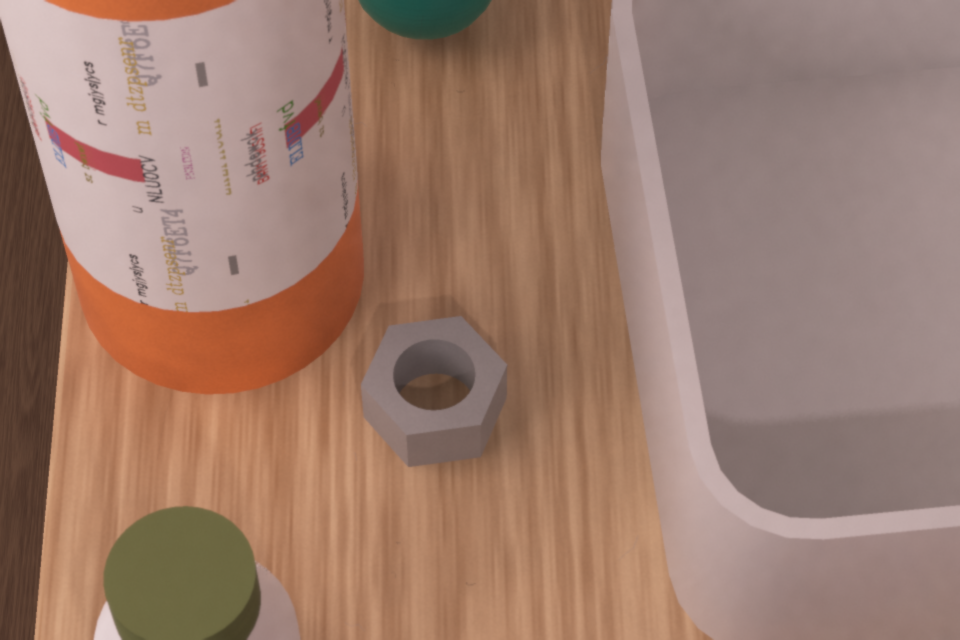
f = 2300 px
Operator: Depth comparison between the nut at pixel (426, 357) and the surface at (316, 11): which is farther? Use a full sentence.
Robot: Of the nut at pixel (426, 357) and the surface at (316, 11), the more distant from the viewpoint is the nut at pixel (426, 357).
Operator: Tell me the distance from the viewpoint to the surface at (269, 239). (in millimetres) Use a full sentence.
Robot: Measured from the camera, the surface at (269, 239) is 540 mm away.
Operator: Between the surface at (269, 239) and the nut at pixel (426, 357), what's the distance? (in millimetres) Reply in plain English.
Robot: Straight-line distance, the surface at (269, 239) to the nut at pixel (426, 357): 66 mm.
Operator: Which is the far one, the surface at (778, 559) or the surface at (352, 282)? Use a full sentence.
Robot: Of the two, the surface at (778, 559) and the surface at (352, 282), the farther is the surface at (352, 282).
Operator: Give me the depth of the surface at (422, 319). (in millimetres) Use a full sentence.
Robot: Along the camera's viewing axis, the surface at (422, 319) is 603 mm out.
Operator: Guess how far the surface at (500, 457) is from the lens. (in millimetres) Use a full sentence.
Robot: In camera coordinates, the surface at (500, 457) has a depth of 581 mm.
